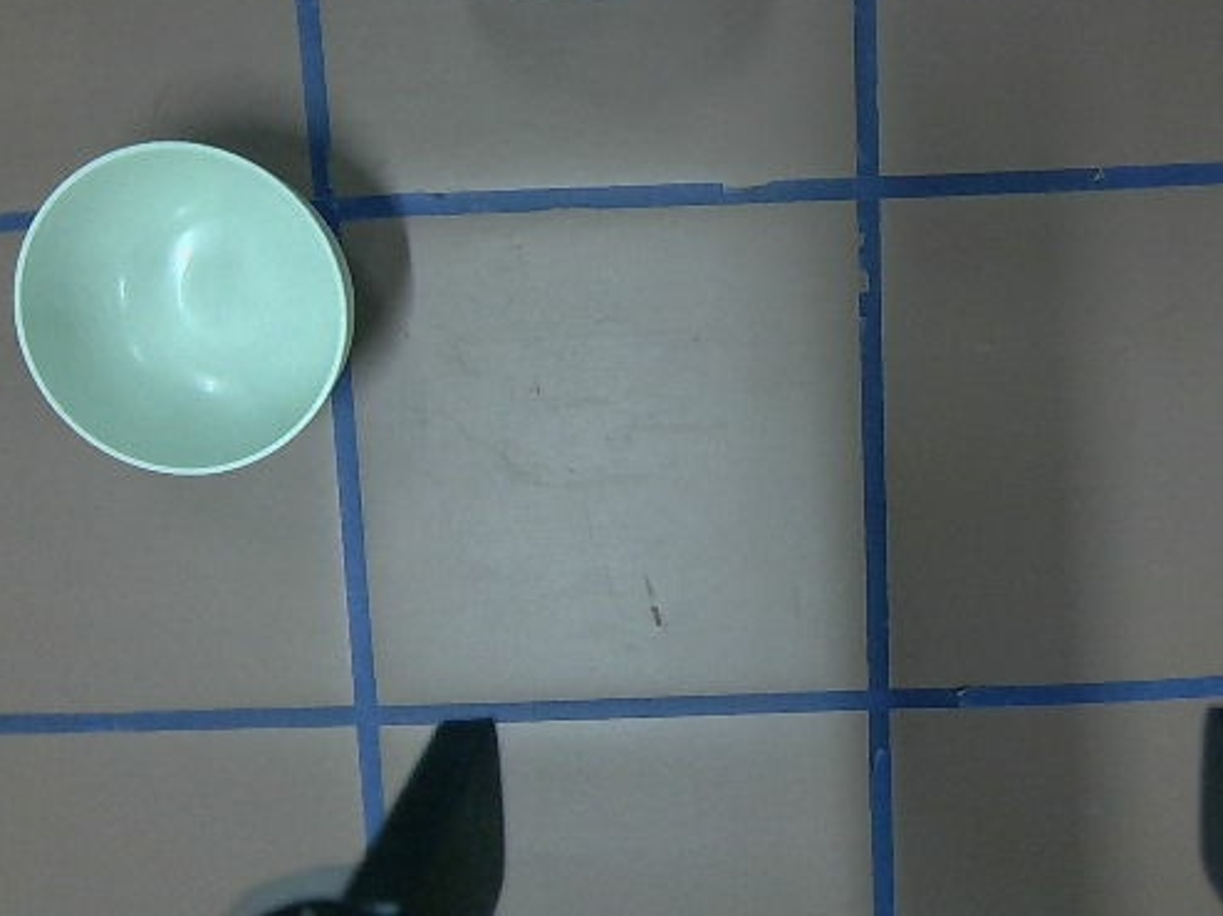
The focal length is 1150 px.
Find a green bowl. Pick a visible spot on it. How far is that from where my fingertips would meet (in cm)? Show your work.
Where the fingertips would meet: at (843, 738), depth ≈ 16.0 cm
Green bowl: at (184, 285), depth ≈ 51.2 cm
Ahead = object depth - fingertip depth = 51.2 - 16.0 = 35.2 cm
Right of the fingertips ≈ -26.7 cm
Down from the fingertips ≈ -7.6 cm
Distance = sqrt(ahead^2 + right^2 + down^2) = sqrt(35.2^2 + (-26.7)^2 + (-7.6)^2) = 44.8 cm
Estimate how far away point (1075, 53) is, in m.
0.503
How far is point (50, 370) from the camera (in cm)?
47.9
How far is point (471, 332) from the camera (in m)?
0.522
